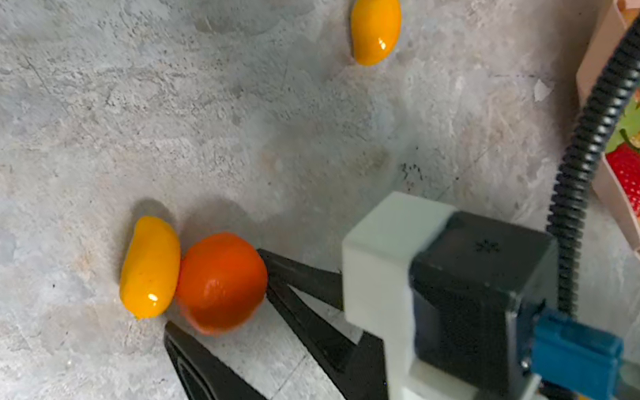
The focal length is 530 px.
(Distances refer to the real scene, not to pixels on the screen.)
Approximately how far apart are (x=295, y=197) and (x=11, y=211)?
0.467 ft

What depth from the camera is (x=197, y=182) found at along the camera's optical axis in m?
0.25

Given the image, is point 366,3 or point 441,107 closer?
point 366,3

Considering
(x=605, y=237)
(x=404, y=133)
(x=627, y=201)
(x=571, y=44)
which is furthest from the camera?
(x=605, y=237)

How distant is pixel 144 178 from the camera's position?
235 millimetres

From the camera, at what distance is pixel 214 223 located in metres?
0.26

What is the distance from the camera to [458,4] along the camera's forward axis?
1.143ft

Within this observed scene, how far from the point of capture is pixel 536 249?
0.467 feet

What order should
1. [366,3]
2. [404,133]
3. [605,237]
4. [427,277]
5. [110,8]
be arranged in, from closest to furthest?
[427,277], [110,8], [366,3], [404,133], [605,237]

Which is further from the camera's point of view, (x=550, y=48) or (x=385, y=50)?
(x=550, y=48)

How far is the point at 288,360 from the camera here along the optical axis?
30.2cm

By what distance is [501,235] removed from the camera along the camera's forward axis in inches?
5.75

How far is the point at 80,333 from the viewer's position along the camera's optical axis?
22.7 cm

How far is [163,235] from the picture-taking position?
0.746 ft

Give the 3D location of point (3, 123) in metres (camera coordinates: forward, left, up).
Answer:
(0.192, 0.127, 0.028)

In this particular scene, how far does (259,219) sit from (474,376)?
0.15 metres

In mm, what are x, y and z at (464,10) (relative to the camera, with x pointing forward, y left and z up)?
(353, -90, 115)

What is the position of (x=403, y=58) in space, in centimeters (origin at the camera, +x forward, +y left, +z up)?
(32.5, -4.8, 8.0)

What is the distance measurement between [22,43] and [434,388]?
0.18 m

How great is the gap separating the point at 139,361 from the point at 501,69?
289 millimetres

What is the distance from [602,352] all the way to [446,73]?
0.775 feet

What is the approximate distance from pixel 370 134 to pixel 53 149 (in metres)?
0.18

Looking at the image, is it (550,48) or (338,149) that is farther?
(550,48)
